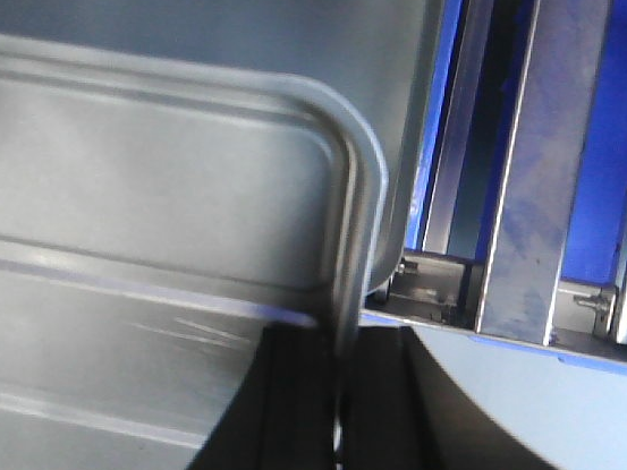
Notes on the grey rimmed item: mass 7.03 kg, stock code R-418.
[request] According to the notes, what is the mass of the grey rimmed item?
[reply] The notes give its mass as 7.03 kg.
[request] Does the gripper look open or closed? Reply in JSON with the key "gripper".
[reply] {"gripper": "closed"}
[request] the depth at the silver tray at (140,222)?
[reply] Roughly 135mm.
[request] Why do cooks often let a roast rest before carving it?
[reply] Resting helps the meat hold on to more of its juices when it is cut.
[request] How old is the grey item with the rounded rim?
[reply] Can't tell from the photo.
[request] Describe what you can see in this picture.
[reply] A close-up view shows a smooth grey, tray-like item with a raised, rounded rim. Shiny metal strips and patches of bright blue are on the right, and a blurry dark shape sits at the bottom centre.
